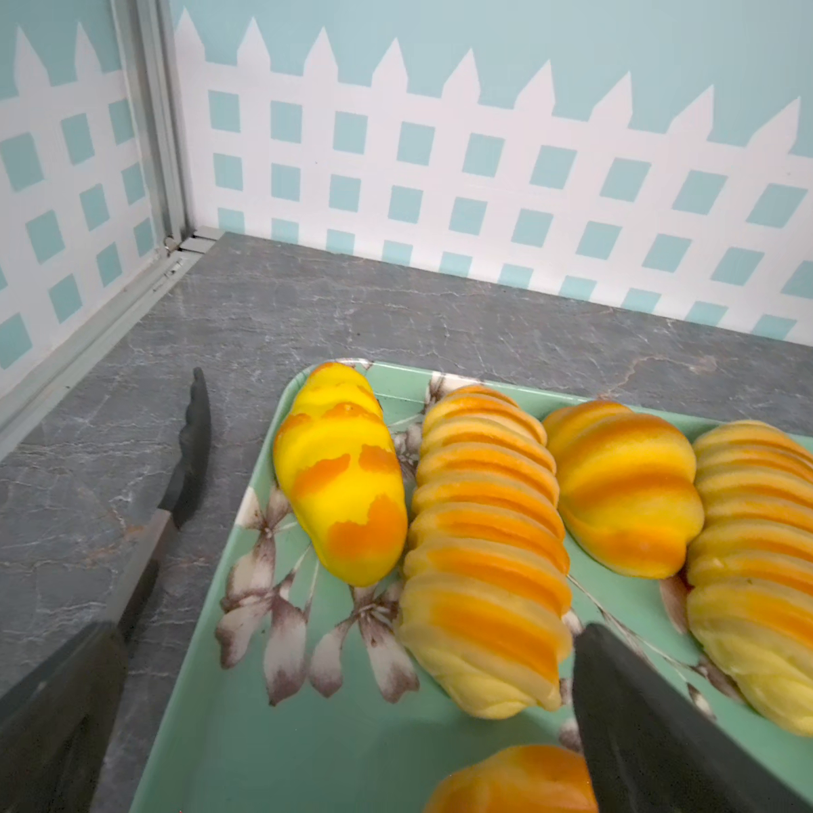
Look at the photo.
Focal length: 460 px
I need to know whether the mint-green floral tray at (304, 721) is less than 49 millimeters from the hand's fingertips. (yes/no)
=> no
